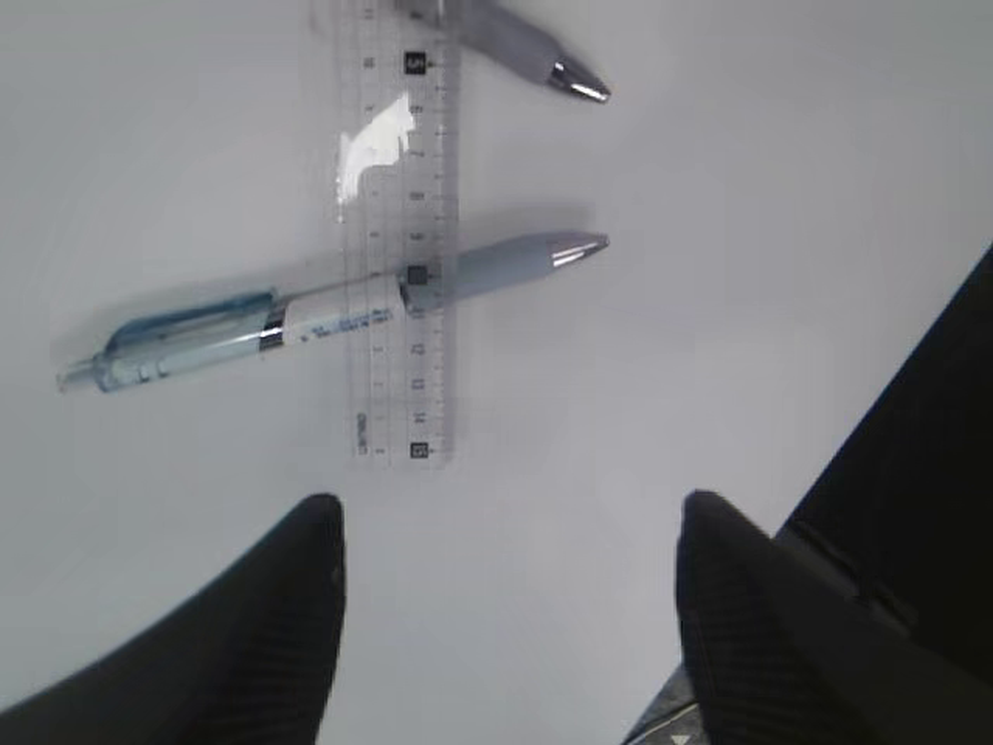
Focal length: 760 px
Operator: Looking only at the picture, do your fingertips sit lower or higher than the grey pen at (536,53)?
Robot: Lower
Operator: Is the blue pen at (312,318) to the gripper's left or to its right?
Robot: Left
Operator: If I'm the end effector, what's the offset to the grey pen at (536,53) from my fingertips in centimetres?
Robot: Right 0.6 centimeters; up 7.3 centimeters; forward 9.0 centimeters
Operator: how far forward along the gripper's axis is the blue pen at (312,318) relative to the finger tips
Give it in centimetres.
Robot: About 8.5 centimeters
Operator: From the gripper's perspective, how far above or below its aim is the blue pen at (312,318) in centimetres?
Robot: Up 0.9 centimeters
